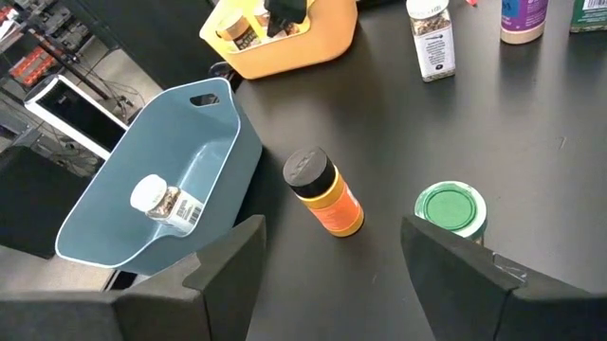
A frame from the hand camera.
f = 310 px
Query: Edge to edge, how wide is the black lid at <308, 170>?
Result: 4.1 cm.
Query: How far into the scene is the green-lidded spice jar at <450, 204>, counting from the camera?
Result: 20.5 cm.
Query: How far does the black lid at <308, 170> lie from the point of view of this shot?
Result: 27.4 cm.
